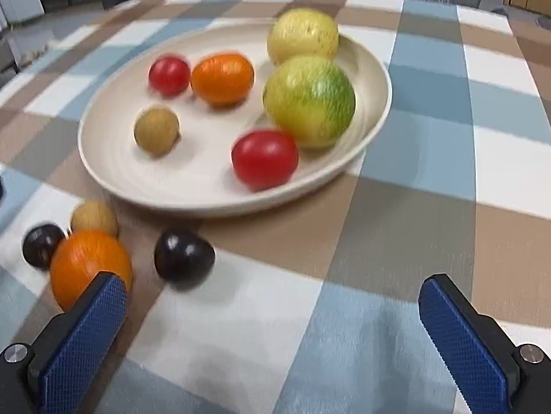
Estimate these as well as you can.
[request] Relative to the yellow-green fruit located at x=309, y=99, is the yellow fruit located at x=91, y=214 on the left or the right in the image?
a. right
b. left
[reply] b.
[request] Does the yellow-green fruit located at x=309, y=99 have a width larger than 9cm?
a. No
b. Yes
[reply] a.
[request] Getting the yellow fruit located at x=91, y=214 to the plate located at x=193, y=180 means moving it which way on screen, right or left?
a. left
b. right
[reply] b.
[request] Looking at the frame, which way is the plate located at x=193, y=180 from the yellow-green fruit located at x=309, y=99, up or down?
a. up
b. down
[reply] b.
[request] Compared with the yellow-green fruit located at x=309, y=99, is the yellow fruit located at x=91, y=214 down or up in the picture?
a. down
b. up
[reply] a.
